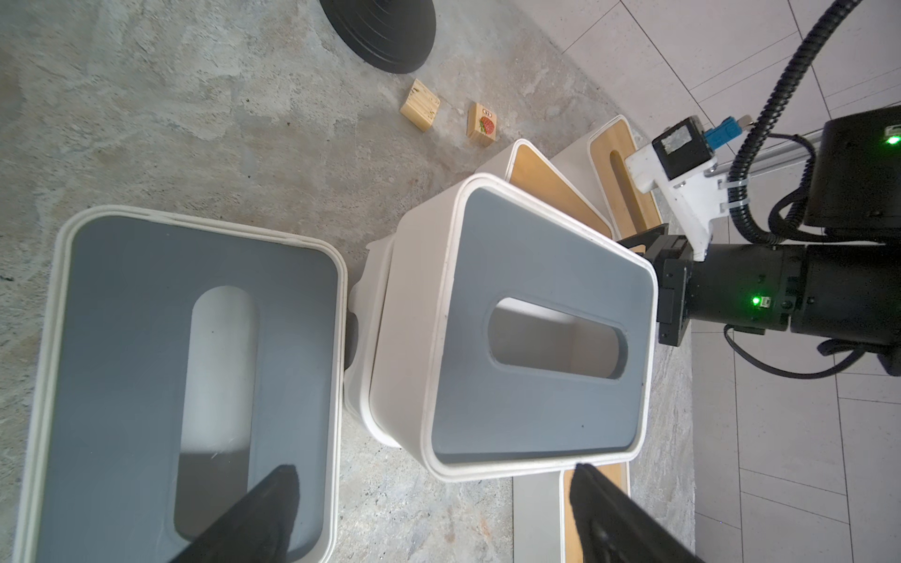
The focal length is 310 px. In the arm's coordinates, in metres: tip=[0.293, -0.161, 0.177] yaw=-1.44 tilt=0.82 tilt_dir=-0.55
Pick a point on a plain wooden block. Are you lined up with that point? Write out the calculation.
Plain wooden block: pixel (420, 106)
Spot straight below the gripper: (333, 411)
Error right in the picture: about 0.080 m
Error up in the picture: about 0.238 m
Picture right, in the arm's axes = (cos(yaw), sin(yaw)) = (cos(-1.44), sin(-1.44)) = (0.130, -0.991)
Picture up, in the arm's axes = (-sin(yaw), cos(yaw)) = (0.991, 0.130)
Move = error right * picture right + error up * picture up = 0.080 * (0.130, -0.991) + 0.238 * (0.991, 0.130) = (0.246, -0.048) m
Target = tip + move = (0.293, -0.161) + (0.246, -0.048) = (0.539, -0.209) m
Distance to move = sqrt(0.246^2 + (-0.048)^2) = 0.251 m
Lined up (within 0.02 m)? 0.251 >= 0.02, so no
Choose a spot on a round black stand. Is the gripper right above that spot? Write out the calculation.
Round black stand: pixel (386, 30)
Spot straight below the gripper: (333, 411)
Error right in the picture: about 0.043 m
Error up in the picture: about 0.290 m
Picture right, in the arm's axes = (cos(yaw), sin(yaw)) = (cos(-1.44), sin(-1.44)) = (0.130, -0.991)
Picture up, in the arm's axes = (-sin(yaw), cos(yaw)) = (0.991, 0.130)
Move = error right * picture right + error up * picture up = 0.043 * (0.130, -0.991) + 0.290 * (0.991, 0.130) = (0.293, -0.005) m
Target = tip + move = (0.293, -0.161) + (0.293, -0.005) = (0.586, -0.166) m
Distance to move = sqrt(0.293^2 + (-0.005)^2) = 0.293 m
Lined up (within 0.02 m)? 0.293 >= 0.02, so no
